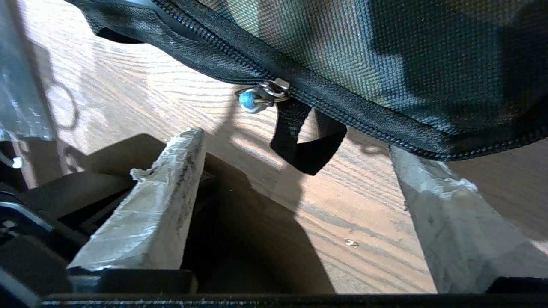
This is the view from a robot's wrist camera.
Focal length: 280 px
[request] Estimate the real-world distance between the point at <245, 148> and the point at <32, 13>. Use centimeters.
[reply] 37 cm
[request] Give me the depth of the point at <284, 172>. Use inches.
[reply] 13 in
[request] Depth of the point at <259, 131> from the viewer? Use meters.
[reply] 0.33 m
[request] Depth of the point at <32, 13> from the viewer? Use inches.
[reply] 15 in
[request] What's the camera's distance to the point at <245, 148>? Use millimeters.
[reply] 346 mm
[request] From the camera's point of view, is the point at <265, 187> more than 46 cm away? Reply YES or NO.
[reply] NO
